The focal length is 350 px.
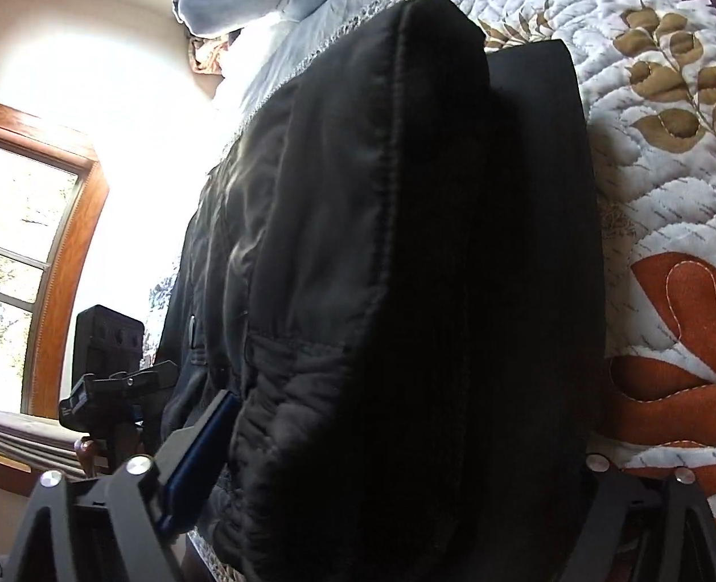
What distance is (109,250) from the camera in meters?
1.275

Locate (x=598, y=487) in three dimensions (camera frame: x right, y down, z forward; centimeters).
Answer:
(5.7, 4.6, 5.8)

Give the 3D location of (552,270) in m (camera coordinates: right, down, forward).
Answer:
(0.055, -0.006, 0.088)

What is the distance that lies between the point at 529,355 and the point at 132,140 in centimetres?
190.3

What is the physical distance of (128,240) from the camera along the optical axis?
1341 millimetres

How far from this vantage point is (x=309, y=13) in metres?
0.666

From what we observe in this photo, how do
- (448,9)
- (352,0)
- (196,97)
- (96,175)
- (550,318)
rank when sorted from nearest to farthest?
(448,9) → (550,318) → (352,0) → (96,175) → (196,97)

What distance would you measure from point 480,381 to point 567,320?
1.20 inches

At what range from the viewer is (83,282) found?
1176 mm

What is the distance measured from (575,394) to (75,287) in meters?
1.672

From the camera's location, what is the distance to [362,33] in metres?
0.067

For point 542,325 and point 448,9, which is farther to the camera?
point 542,325

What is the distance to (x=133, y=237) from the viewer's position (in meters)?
1.358

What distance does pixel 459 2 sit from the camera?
216mm

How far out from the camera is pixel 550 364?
3.33 inches

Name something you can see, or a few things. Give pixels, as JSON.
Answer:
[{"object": "quilt", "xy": [709, 248]}, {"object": "pants", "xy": [395, 192]}]

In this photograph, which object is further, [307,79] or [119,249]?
[119,249]

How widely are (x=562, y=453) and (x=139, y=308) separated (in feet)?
5.383
